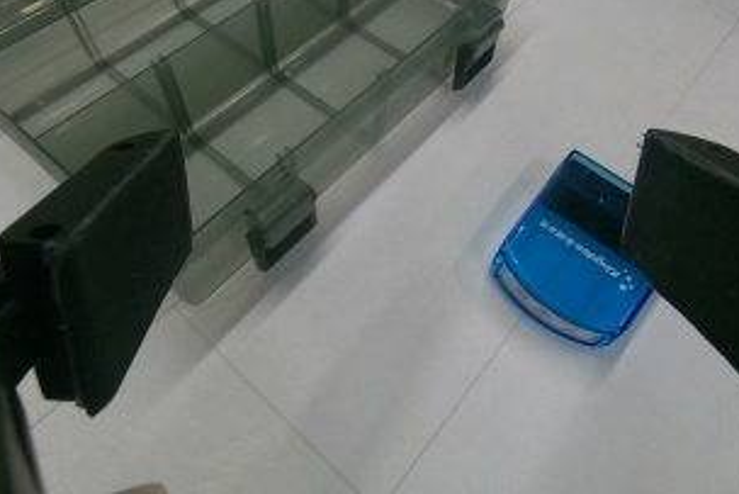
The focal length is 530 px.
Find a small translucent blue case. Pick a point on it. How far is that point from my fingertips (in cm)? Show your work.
Where the fingertips would meet: pixel (397, 179), depth ≈ 10.8 cm
Small translucent blue case: pixel (562, 271), depth ≈ 17.5 cm
Forward = object depth - fingertip depth = 17.5 - 10.8 = 6.7 cm
Right of the fingertips ≈ 5.8 cm
Down from the fingertips ≈ 2.8 cm
Distance = √(forward² + right² + down²) = √(6.7² + 5.8² + 2.8²) = 9.3 cm
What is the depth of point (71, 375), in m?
0.07
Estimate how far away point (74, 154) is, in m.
0.19
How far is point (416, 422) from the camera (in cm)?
16.4
